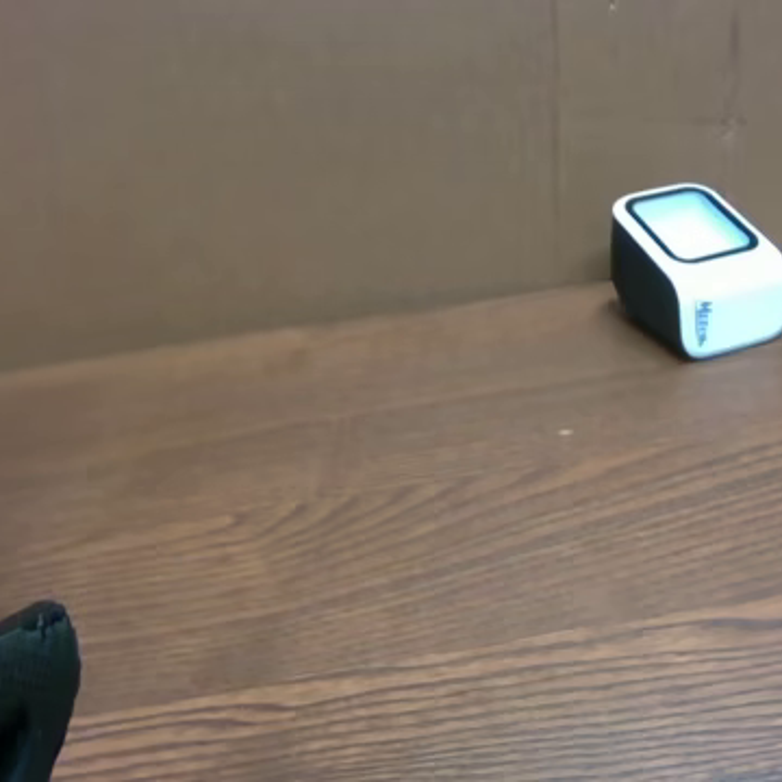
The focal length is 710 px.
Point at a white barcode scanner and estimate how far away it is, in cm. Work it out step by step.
Pixel: (702, 281)
Edges: (616, 287), (777, 251)
Size in the image = sqrt((777 - 616)**2 + (287 - 251)**2) = 165 px
Actual size ~ 11.4 cm
Depth = focal length * actual size / size in the image = 710 * 11.4 / 165 = 49.1 cm
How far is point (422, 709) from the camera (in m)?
0.276
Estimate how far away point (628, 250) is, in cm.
51.3
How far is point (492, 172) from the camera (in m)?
0.575
